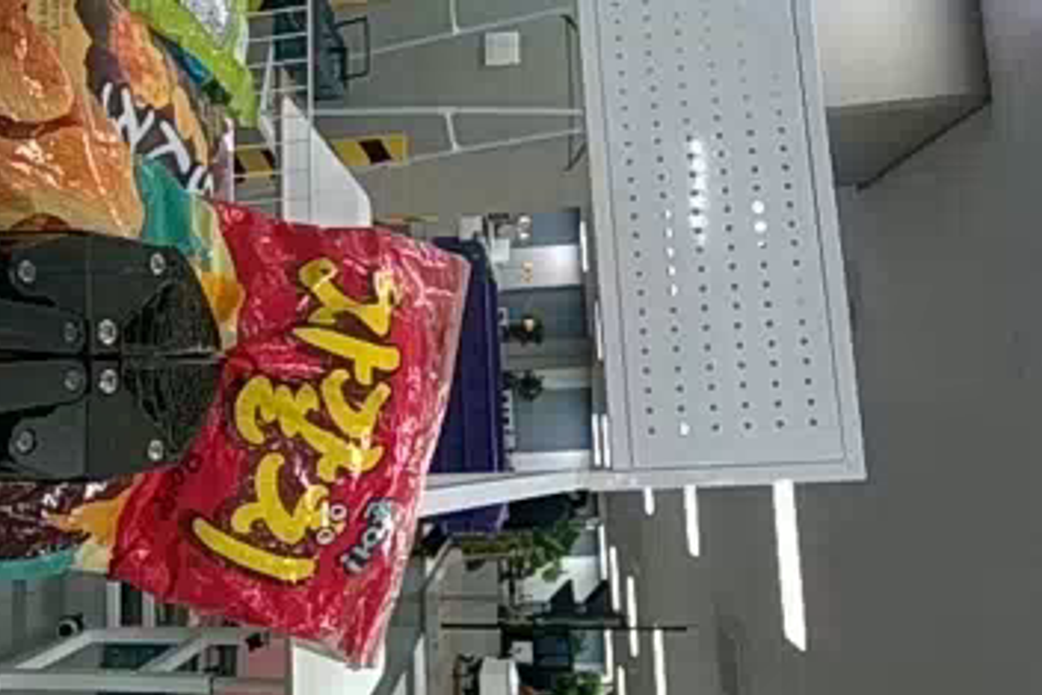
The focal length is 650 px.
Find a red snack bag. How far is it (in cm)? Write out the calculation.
Position in the image: (267, 530)
Endpoints: (237, 620), (365, 230)
Span in the image = √((365 - 237)² + (620 - 230)²) = 410 px
Real span ≈ 15.5 cm
Depth = focal length × real span / span in the image = 650 × 15.5 / 410 = 24.6 cm
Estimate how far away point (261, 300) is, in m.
0.248
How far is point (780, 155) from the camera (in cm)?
53.2
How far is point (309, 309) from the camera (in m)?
0.246
